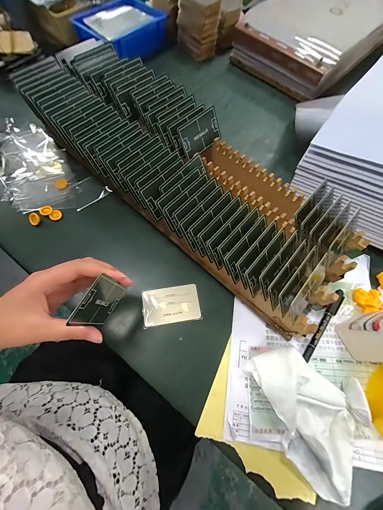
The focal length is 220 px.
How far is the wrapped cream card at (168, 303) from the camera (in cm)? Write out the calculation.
Opposite edges: (142, 310), (199, 301)
Actual size across the line of sight ≈ 8.7 cm
Apparent size = sqrt((199 - 142)^2 + (310 - 301)^2) = 58 px
Distance = focal length * actual size / apparent size = 220 * 8.7 / 58 = 33.0 cm
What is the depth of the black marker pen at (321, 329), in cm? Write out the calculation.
Opposite edges: (342, 291), (304, 358)
Actual size across the line of sight ≈ 11.7 cm
Apparent size = sqrt((342 - 304)^2 + (358 - 291)^2) = 77 px
Distance = focal length * actual size / apparent size = 220 * 11.7 / 77 = 33.4 cm
